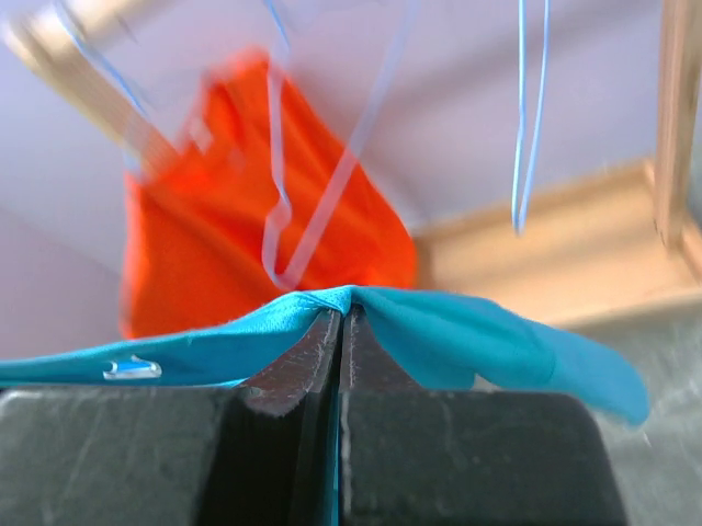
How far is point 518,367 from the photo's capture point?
0.17 meters

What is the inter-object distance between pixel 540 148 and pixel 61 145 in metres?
0.79

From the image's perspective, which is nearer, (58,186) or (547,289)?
(547,289)

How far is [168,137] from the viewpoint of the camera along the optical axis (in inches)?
17.63

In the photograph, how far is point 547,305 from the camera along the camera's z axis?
61.1cm

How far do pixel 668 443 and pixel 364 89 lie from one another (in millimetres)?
589

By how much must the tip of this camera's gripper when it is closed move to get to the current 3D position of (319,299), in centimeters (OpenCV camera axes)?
(-0.7, -0.6, -1.0)

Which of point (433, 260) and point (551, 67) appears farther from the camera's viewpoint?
point (433, 260)

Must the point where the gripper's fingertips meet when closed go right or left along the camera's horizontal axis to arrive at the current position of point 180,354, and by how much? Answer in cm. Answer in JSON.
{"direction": "left", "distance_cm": 6.2}

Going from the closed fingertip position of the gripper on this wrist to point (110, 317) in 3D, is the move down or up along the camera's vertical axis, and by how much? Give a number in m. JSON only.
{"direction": "down", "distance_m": 0.104}

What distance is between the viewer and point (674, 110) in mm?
410

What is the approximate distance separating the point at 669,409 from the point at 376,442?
59.0 cm

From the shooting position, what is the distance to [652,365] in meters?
0.51

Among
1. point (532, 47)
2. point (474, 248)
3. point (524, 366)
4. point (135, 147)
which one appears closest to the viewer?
point (524, 366)

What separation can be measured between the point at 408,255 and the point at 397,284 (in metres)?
0.09

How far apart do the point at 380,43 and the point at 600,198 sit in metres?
0.41

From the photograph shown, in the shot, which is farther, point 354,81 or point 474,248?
point 474,248

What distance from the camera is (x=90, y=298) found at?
2.936ft

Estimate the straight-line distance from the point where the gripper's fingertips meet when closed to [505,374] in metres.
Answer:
0.07

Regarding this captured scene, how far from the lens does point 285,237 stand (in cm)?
54.5

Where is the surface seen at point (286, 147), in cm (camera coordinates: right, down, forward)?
(-9.6, -15.0, 57.0)

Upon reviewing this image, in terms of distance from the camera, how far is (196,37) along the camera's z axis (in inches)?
22.41

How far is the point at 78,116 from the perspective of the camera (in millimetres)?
658

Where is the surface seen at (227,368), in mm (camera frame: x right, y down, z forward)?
(-49, 41, 161)

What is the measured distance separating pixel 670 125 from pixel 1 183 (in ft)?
3.30

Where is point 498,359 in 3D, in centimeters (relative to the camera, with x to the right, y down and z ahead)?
(5.3, 3.8, 16.4)

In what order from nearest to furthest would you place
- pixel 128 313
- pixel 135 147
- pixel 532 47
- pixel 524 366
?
pixel 524 366 < pixel 128 313 < pixel 135 147 < pixel 532 47
